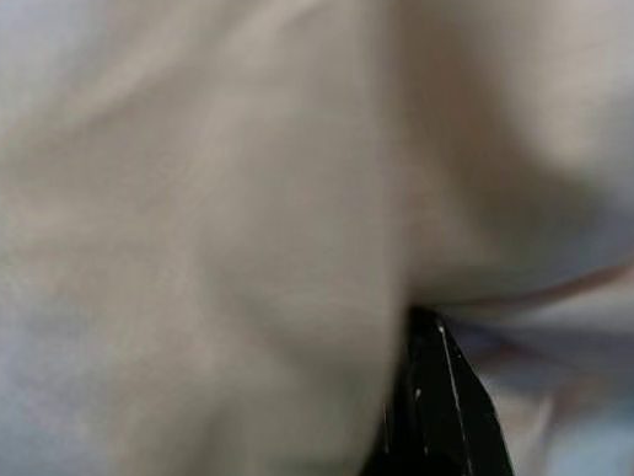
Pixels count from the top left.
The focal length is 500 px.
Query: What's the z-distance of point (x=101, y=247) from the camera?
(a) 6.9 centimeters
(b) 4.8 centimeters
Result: a
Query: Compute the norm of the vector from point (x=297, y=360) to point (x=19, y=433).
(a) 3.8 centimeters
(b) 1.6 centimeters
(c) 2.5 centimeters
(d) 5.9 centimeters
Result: a
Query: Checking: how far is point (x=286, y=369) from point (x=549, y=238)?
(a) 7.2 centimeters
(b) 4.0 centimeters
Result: b
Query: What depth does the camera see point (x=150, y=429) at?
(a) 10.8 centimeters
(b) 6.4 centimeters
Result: b
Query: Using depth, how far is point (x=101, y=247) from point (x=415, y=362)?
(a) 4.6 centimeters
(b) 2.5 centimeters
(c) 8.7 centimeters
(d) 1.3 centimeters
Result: a
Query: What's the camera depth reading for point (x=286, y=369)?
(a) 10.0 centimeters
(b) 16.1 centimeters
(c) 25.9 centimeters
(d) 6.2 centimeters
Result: d
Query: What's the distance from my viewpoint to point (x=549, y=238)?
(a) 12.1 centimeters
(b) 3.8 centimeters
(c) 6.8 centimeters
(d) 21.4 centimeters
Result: c
